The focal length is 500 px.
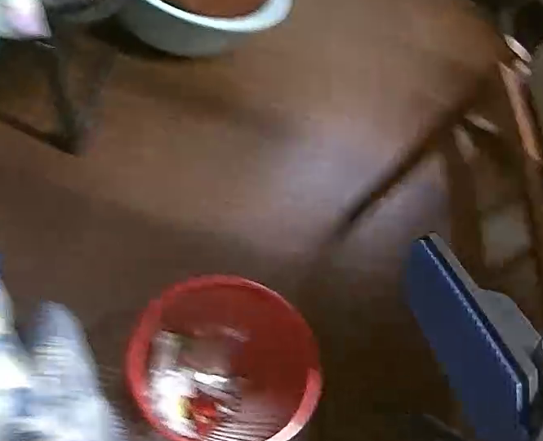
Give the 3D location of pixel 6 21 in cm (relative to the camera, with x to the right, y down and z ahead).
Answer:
(-30.0, -21.6, 47.9)

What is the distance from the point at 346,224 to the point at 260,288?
1.237 feet

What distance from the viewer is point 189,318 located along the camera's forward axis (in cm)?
62.8

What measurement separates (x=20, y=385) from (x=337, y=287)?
2.349ft

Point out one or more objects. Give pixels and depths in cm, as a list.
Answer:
- red basket (224, 367): 64.0 cm

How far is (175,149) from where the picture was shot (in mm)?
848

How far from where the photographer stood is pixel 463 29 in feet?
4.76

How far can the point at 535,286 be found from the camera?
502 millimetres

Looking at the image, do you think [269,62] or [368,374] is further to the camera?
[269,62]

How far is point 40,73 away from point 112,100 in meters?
0.14

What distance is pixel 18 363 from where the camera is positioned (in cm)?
17.3

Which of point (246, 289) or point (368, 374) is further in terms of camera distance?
point (368, 374)

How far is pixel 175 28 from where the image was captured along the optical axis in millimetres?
818

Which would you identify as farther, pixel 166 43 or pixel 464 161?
pixel 166 43

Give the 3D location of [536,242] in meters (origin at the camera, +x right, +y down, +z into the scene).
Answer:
(0.276, 0.037, 0.476)

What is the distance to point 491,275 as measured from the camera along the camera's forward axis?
551 millimetres

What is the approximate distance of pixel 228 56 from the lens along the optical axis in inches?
39.25

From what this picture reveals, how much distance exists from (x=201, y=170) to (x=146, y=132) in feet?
0.38
